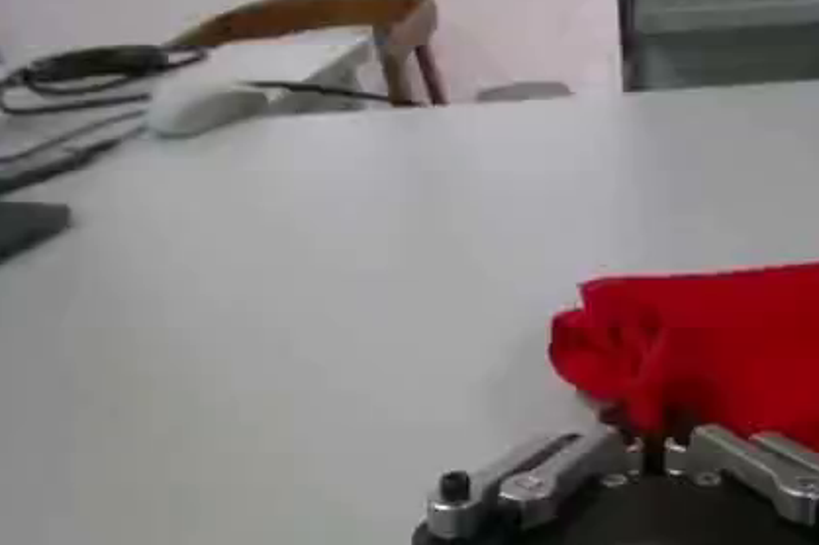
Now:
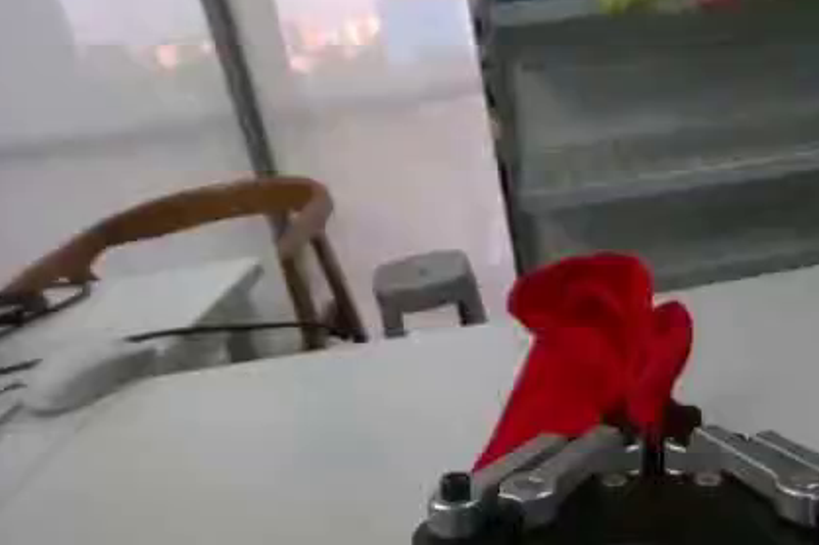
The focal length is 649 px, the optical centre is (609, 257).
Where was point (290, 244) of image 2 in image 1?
[392, 49]
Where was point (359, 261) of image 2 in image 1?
[459, 87]
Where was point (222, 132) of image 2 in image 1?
out of view
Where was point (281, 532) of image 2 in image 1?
[390, 239]
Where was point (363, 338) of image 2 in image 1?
hidden
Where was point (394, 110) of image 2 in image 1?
out of view
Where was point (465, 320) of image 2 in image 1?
hidden
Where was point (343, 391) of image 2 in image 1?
[454, 138]
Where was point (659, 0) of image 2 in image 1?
out of view
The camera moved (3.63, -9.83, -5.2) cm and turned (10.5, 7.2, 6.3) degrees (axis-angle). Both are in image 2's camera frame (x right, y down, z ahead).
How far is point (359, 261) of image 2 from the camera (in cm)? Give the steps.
In image 1: (459, 87)
Lens distortion: small
Corrected for the turn = (459, 87) rotated by (-10.5, -7.2, -6.3) degrees = (364, 227)
Disparity in y = 227 - 261 = -34 px
Pixels from centre = 227 - 257 = -30 px
Depth = (focal length * move down - pixels from centre * move ahead) / disparity = (649 * (-9.83) - (-30) * (-5.2)) / (-34) = (-6379.67 - 156) / (-34) = -6535.67 / (-34) = 192.2 cm
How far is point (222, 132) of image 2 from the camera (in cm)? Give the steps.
In image 1: out of view, so can't triangulate
Depth: about 175.2 cm
